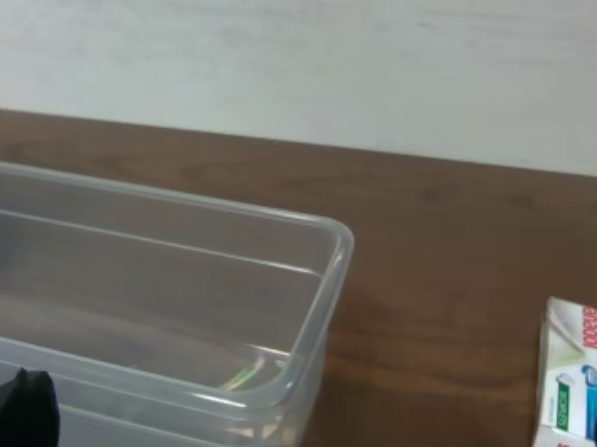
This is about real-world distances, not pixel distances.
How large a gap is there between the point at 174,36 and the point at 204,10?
47mm

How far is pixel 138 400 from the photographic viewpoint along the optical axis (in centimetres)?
21.0

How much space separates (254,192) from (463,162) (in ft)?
0.795

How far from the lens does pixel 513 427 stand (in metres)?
0.297

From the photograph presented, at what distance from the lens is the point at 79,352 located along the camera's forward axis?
342 millimetres

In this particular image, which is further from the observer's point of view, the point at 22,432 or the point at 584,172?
the point at 584,172

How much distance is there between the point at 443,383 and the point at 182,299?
0.170m

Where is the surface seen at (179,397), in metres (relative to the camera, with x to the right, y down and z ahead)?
(-0.043, 0.063, 0.202)

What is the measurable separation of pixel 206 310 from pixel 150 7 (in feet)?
1.290

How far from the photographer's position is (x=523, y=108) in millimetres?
558

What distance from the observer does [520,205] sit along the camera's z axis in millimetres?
516

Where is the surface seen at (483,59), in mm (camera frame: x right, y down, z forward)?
(189, -167, 543)

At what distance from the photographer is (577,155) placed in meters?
0.570

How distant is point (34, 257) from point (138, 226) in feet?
0.285

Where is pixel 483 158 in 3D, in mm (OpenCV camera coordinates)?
(206, -72, 596)

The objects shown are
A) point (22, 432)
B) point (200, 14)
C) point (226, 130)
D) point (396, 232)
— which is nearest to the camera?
point (22, 432)

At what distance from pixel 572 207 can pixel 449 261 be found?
17.5 cm

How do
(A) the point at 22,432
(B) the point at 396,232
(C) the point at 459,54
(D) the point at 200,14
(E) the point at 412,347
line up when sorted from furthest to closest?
(D) the point at 200,14 → (C) the point at 459,54 → (B) the point at 396,232 → (E) the point at 412,347 → (A) the point at 22,432

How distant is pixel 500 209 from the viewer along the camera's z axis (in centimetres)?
51.2

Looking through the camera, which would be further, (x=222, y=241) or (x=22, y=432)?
(x=222, y=241)

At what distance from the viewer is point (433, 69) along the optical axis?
561 mm

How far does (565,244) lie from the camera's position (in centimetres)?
46.1

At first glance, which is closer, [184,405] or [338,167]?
[184,405]
